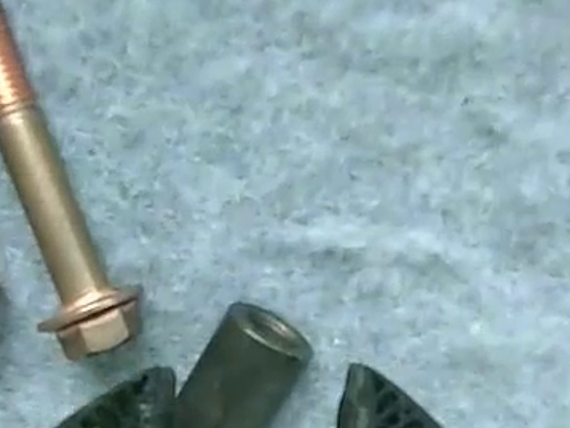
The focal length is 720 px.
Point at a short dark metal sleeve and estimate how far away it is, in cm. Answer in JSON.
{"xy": [253, 363], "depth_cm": 12.4}
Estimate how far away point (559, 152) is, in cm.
12.4
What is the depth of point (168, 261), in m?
0.140
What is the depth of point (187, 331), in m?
0.142
